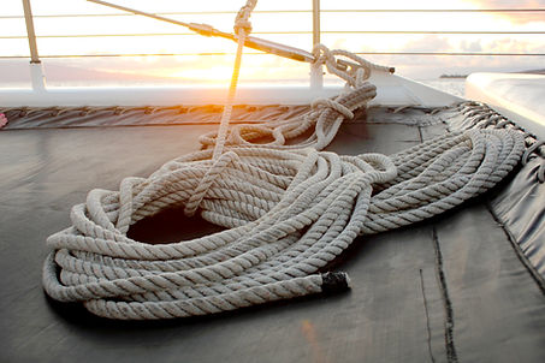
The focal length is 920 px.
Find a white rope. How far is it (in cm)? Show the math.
Position in the image: (260, 224)
Edges: (43, 278), (520, 155)
Apparent size = √((520 − 43)² + (278 − 155)²) = 493 px
Physical size ≈ 95.0 cm
Distance = focal length × physical size / apparent size = 920 × 95.0 / 493 = 177.3 cm
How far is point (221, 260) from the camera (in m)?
1.668
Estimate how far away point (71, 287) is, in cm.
161.8
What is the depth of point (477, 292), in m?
1.565
